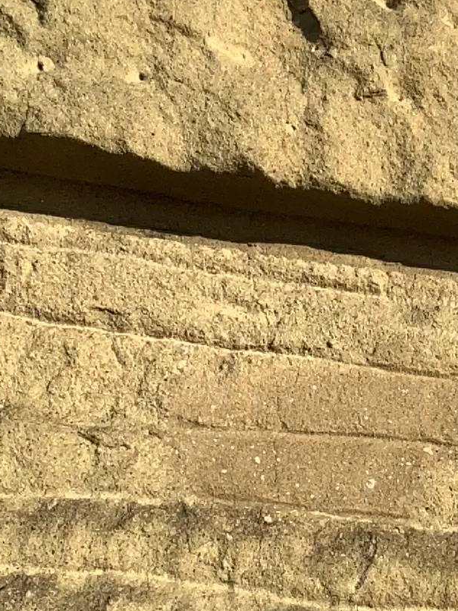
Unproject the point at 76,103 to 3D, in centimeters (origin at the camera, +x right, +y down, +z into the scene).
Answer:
(-15, -19, 121)

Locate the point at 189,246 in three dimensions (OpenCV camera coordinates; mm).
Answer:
(-38, -59, 1234)

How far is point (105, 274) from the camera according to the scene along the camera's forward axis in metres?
1.19

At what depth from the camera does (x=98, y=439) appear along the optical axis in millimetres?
1105

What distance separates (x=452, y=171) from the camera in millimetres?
1301

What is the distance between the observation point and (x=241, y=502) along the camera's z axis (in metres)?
1.11

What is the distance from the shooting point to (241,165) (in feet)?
4.06

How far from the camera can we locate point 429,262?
4.40 ft

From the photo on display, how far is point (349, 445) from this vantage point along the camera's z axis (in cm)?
117

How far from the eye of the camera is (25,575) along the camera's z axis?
1.03 metres

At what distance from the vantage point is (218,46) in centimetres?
128
